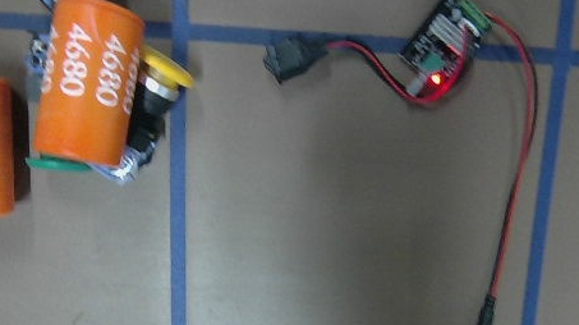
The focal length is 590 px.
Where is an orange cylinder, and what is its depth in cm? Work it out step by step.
Position in the image: (91, 67)
Edge pixels: (76, 160), (103, 0)
Apparent span = sqrt((103 - 76)^2 + (160 - 0)^2) = 162 px
Actual span ≈ 8.7 cm
Distance from the camera = focal length * actual span / apparent span = 590 * 8.7 / 162 = 31.7 cm
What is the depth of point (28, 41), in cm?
36.5
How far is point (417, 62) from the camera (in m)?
0.362
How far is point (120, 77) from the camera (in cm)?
33.2
